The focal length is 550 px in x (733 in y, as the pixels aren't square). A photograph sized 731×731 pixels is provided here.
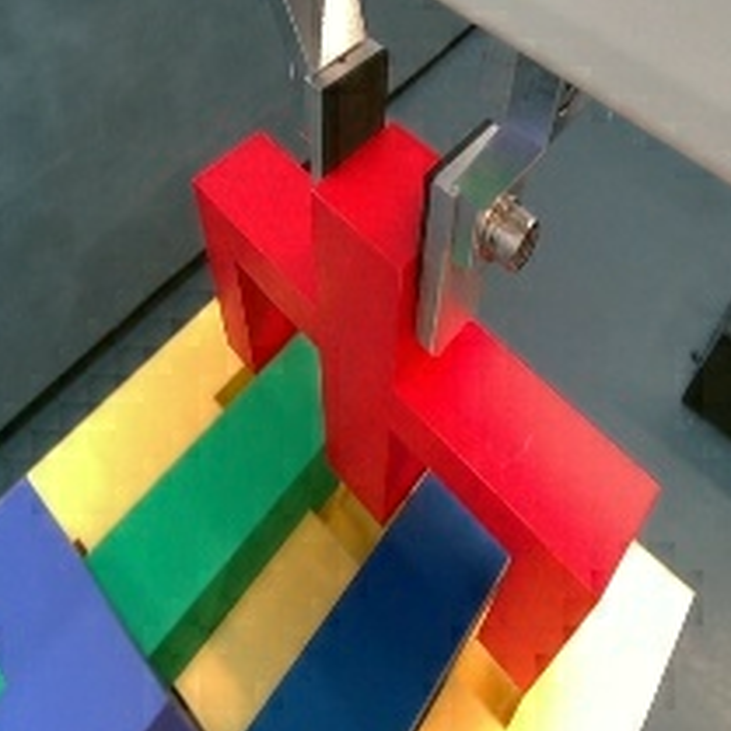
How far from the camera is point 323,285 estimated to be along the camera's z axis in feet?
0.495

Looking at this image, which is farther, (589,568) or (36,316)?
(36,316)

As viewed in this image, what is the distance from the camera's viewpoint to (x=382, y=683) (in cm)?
16.3

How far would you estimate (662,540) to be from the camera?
279 mm

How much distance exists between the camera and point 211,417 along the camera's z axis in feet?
0.799

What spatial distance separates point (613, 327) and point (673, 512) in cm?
9.6

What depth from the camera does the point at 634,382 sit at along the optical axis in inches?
12.80

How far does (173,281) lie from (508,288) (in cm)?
21.9

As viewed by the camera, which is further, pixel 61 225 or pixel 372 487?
pixel 61 225

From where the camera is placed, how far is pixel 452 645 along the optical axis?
0.555 ft

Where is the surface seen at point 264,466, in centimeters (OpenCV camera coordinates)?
(-3.7, 2.8, 20.1)

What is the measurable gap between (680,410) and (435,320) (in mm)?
255

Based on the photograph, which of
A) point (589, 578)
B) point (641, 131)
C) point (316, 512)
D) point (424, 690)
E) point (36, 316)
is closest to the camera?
point (589, 578)

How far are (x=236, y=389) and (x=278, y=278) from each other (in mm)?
102

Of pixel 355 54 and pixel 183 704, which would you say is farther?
pixel 183 704

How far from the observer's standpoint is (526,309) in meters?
0.351

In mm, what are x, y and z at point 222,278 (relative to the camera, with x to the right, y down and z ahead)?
(-55, -25, 209)

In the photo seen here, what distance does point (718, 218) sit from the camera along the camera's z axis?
0.396 meters

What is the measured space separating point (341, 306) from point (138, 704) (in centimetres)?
8.6

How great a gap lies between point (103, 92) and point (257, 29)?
11.1cm

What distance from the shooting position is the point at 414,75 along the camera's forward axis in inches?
18.67

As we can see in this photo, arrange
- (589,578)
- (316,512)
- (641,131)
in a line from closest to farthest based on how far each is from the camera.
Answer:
(589,578) < (316,512) < (641,131)

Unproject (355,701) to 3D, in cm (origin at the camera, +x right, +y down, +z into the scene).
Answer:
(-0.3, 7.5, 16.1)
